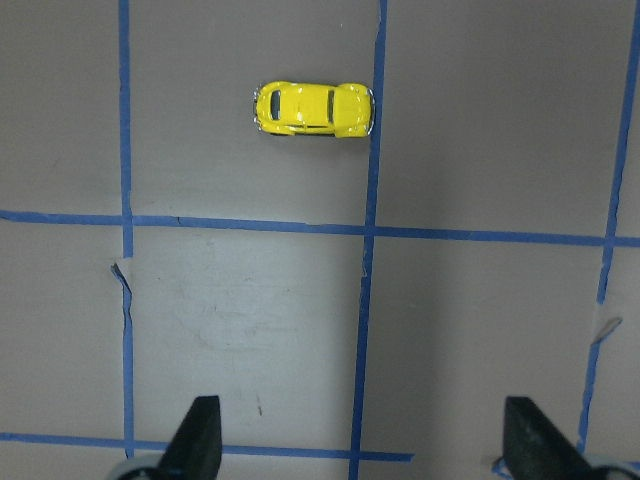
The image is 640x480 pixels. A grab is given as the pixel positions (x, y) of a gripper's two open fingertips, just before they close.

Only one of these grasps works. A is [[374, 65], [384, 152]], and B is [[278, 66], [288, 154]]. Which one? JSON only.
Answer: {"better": "B", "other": "slips"}

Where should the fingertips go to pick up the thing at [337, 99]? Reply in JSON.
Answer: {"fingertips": [[313, 148], [315, 76]]}

